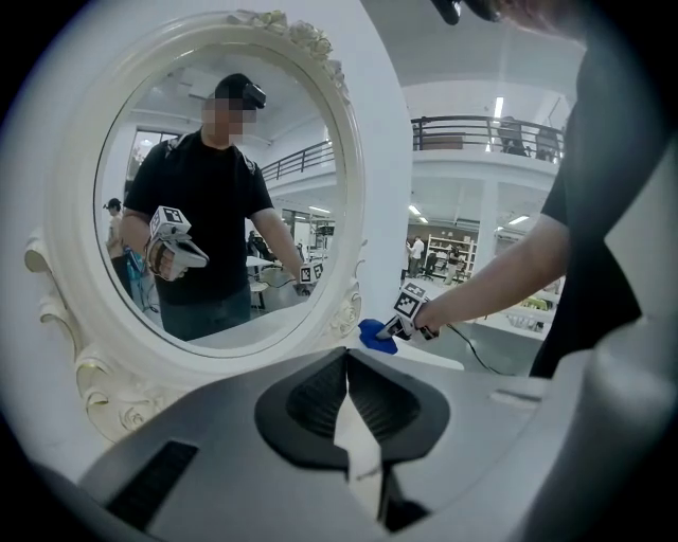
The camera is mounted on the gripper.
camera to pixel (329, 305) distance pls The camera sees pixel (329, 305) at a depth of 40.1 cm.
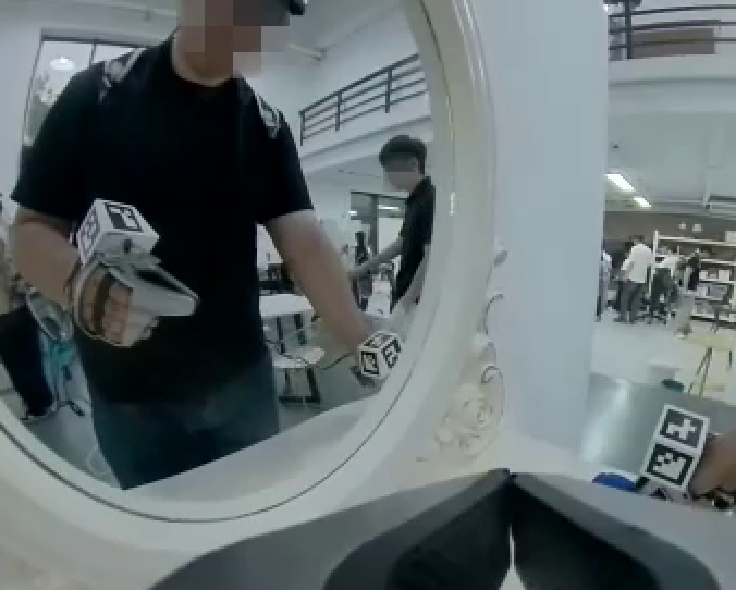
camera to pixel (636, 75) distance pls The camera sees pixel (636, 75) at a depth of 177.8 cm.
